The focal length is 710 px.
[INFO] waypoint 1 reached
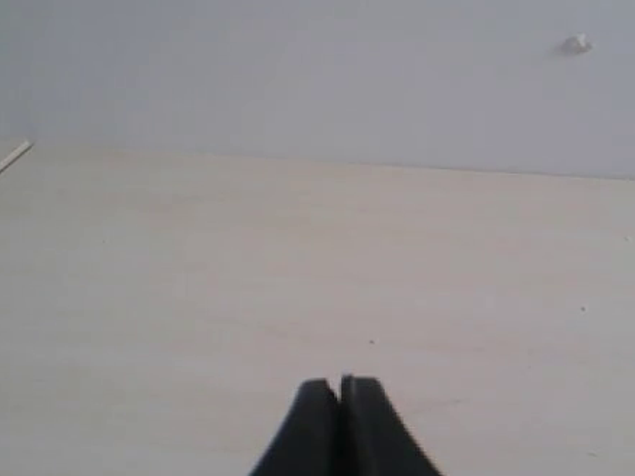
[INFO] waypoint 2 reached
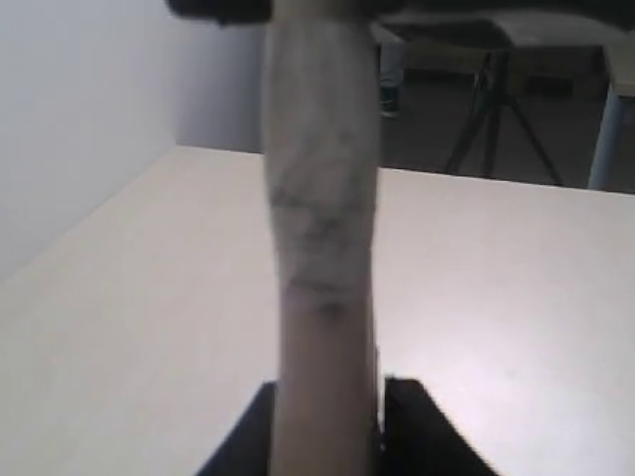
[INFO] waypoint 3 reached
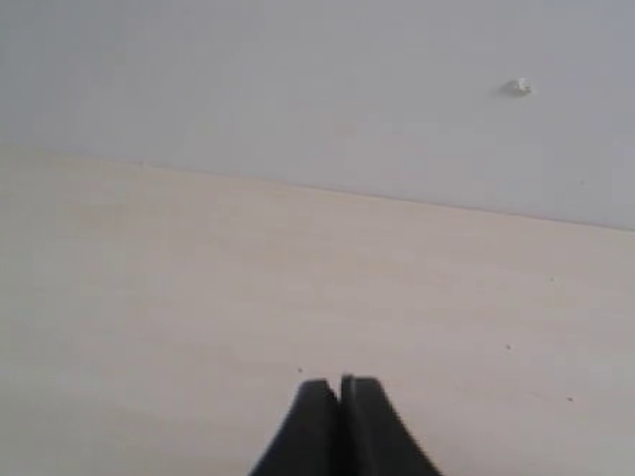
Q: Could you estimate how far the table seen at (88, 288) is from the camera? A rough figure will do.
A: About 20 inches
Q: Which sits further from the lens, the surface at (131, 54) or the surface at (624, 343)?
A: The surface at (131, 54)
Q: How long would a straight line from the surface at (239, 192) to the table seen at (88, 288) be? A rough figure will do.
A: About 8 inches
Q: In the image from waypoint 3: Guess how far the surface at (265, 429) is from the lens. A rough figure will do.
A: About 16 inches
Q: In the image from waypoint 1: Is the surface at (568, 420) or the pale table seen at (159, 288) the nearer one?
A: The surface at (568, 420)
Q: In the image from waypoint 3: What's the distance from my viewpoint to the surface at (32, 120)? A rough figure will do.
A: About 27 inches
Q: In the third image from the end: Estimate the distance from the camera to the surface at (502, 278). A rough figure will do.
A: About 21 inches
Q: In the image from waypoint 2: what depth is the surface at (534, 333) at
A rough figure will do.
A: About 24 inches
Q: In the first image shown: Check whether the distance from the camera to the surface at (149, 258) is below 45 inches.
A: Yes
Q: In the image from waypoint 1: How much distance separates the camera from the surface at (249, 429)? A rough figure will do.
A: About 15 inches
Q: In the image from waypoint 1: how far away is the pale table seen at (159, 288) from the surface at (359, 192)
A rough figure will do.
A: About 9 inches
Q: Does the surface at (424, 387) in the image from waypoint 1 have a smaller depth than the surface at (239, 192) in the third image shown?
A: Yes
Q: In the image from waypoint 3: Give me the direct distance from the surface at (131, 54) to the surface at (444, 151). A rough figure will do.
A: About 12 inches
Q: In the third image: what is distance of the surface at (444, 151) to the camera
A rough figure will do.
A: About 27 inches
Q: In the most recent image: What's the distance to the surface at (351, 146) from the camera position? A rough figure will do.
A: About 27 inches
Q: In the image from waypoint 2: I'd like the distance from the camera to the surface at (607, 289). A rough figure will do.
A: About 27 inches
